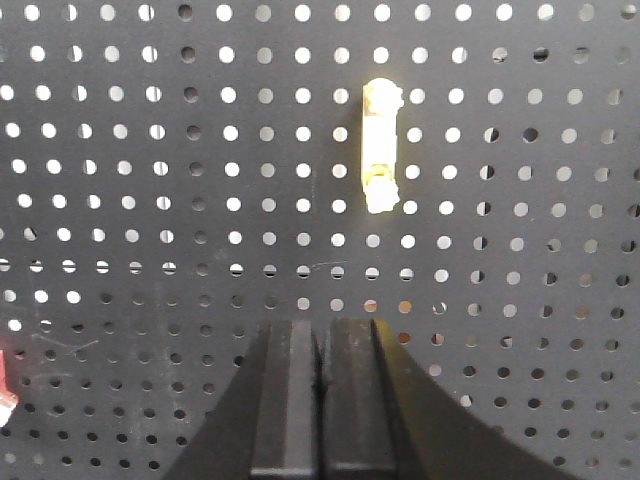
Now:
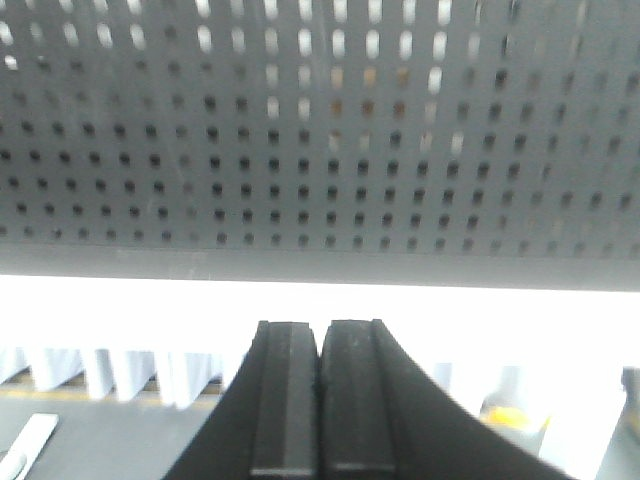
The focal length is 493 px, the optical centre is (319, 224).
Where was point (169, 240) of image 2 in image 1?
out of view
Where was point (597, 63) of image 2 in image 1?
[603, 456]
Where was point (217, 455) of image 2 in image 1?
on the gripper
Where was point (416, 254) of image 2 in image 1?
out of view
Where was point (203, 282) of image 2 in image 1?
out of view
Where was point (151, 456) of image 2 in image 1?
out of view
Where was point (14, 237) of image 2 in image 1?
out of view
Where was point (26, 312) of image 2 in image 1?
out of view
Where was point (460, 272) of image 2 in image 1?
out of view
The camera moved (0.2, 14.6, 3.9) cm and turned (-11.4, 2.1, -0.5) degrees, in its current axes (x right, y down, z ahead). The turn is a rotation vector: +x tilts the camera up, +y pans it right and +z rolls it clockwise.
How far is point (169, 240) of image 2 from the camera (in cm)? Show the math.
In image 1: out of view, so can't triangulate
Depth by eye ≈ 29.0 cm
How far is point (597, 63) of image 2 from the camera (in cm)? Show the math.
In image 1: (603, 456)
Lens distortion: small
Without the rotation = (603, 456) rotated by (11.4, -2.1, 0.5) degrees = (560, 344)
Disparity in y = 344 - 63 = 281 px
Pixels from centre = 344 - 224 = 120 px
Depth = (focal length · move down - pixels from centre · move ahead) / disparity = (493 · 14.6 - 120 · 3.9) / 281 = (7197.8 - 468) / 281 = 6729.8 / 281 = 23.9 cm
